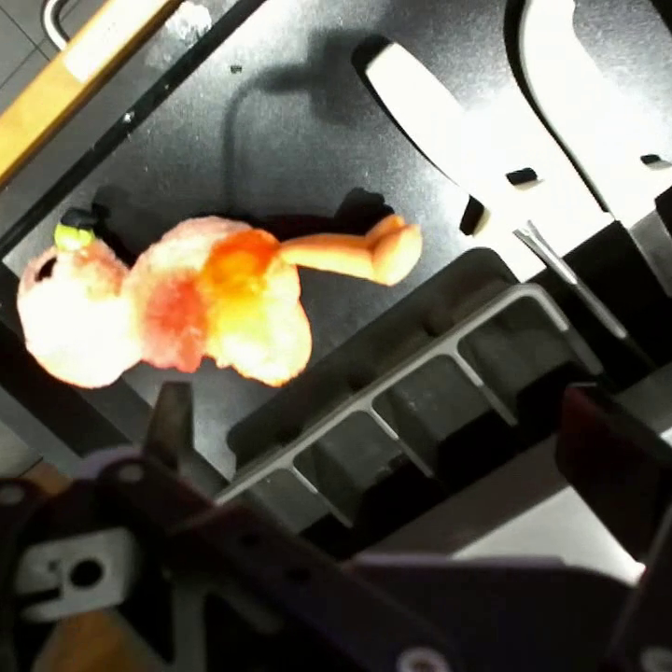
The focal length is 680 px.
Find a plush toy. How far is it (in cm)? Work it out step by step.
Location: (203, 301)
Edges: (218, 365), (220, 217)
Span in pixels = sqrt((220 - 218)^2 + (365 - 217)^2) = 148 px
True span ≈ 8.5 cm
Depth = focal length * true span / span in pixels = 680 * 8.5 / 148 = 39.1 cm
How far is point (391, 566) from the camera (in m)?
0.10
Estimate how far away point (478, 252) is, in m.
0.42
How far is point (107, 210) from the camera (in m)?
0.43
